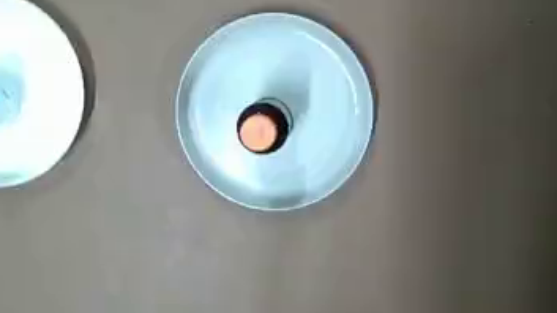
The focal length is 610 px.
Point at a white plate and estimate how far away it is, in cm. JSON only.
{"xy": [286, 59], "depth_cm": 57.8}
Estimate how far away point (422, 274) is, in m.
0.609
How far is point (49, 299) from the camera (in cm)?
61.8
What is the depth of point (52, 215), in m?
0.607
